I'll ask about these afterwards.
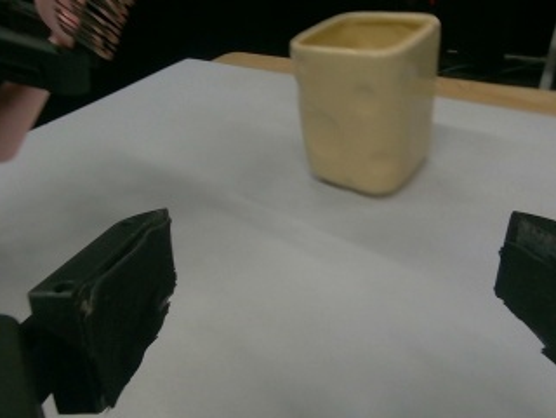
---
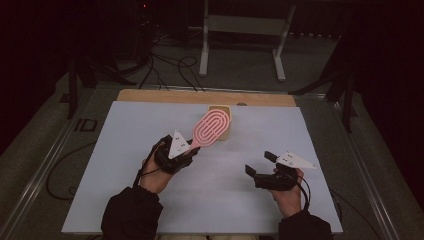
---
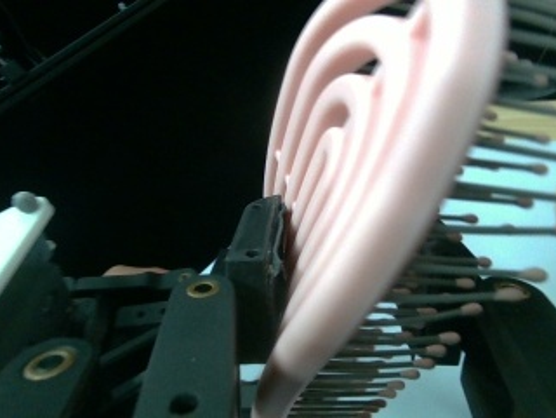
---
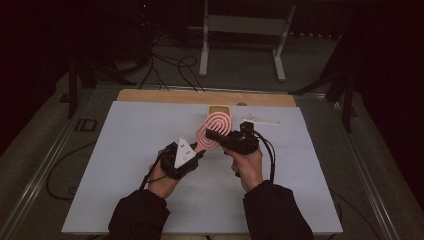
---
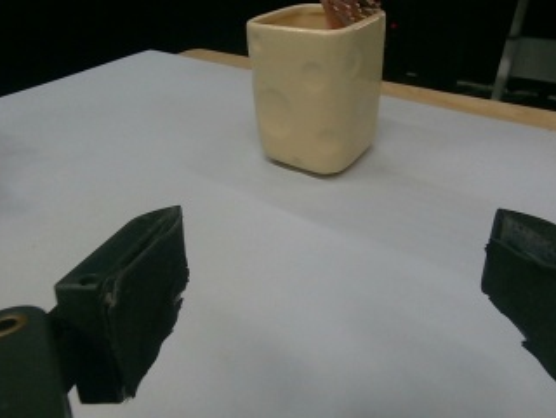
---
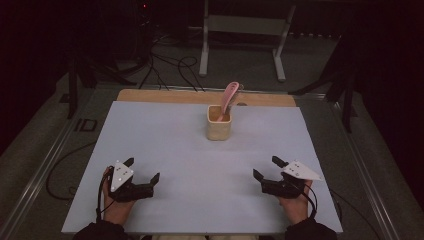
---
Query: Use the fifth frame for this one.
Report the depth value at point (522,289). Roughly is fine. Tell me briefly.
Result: I'd estimate 8 centimetres.
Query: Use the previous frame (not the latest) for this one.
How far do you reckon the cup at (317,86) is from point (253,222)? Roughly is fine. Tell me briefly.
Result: About 10 centimetres, straight-line.
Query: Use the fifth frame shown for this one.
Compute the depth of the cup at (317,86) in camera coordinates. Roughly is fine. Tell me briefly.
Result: About 25 centimetres.
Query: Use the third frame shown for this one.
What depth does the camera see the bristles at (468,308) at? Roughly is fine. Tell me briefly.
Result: 7 centimetres or so.
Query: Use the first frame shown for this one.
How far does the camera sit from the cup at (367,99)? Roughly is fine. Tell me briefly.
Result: Somewhere near 23 centimetres.
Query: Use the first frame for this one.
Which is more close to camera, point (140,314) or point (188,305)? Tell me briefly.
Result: It's point (140,314).
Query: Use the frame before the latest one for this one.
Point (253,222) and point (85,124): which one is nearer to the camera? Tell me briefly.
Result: Point (253,222) is nearer.
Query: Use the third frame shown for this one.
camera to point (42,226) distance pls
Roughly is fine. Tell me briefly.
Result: About 13 centimetres.
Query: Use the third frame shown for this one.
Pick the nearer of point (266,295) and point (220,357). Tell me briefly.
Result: Point (220,357) is closer to the camera.
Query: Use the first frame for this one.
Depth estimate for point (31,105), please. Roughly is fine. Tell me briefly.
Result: 21 centimetres from the camera.
